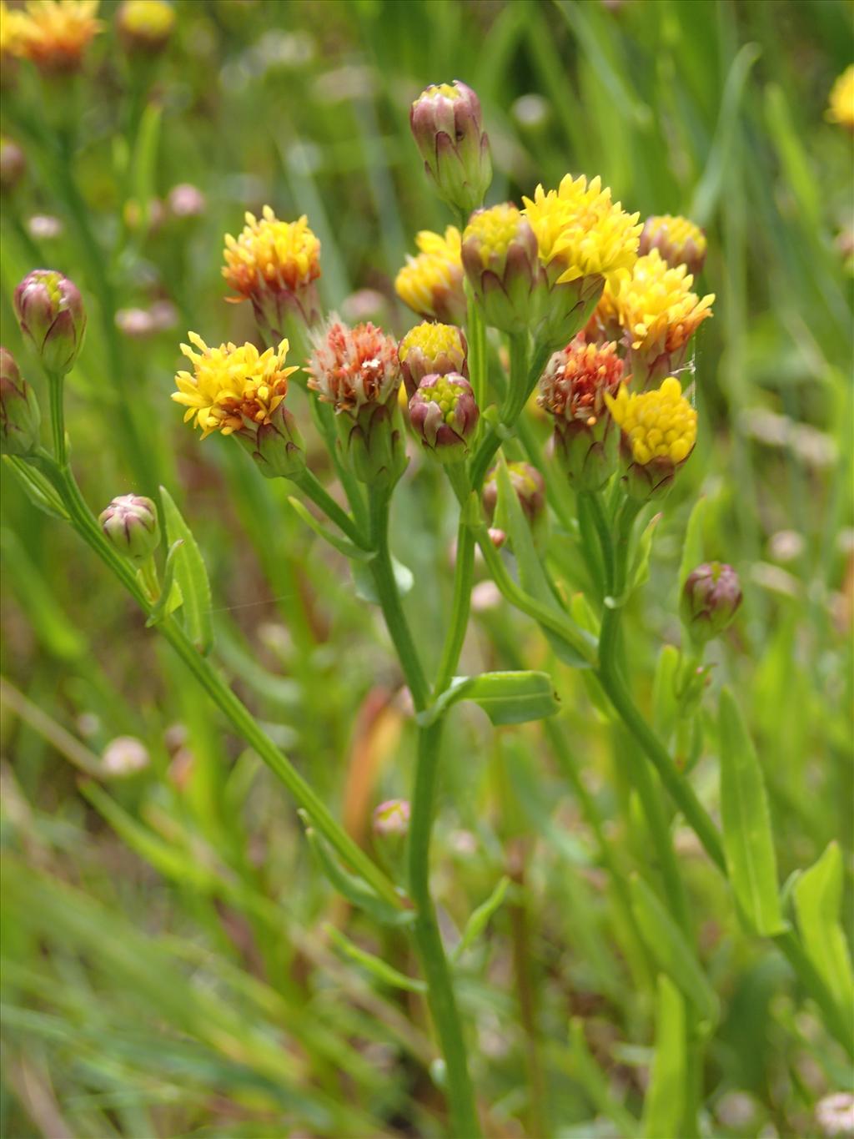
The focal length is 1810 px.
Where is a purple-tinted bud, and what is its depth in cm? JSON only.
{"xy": [454, 143], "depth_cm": 14.0}
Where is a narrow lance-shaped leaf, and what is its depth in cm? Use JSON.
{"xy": [745, 824], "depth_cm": 14.4}
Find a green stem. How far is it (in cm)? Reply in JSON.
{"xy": [223, 692], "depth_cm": 14.0}
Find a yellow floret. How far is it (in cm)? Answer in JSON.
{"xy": [231, 385], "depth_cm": 13.4}
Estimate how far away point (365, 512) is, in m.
0.138
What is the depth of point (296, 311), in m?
0.148
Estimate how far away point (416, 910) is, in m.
0.144
